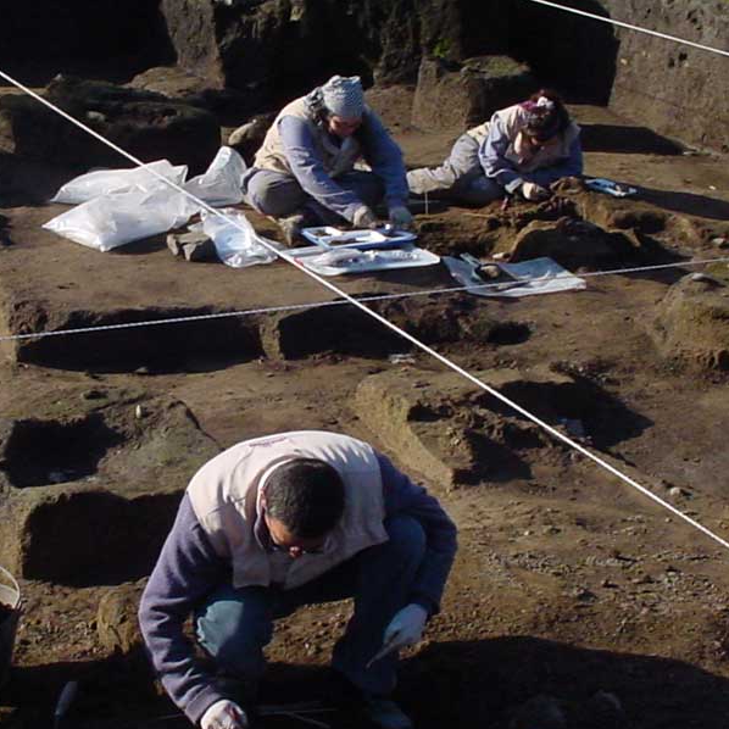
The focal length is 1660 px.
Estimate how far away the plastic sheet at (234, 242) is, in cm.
753.9
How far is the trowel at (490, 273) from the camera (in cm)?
732.4
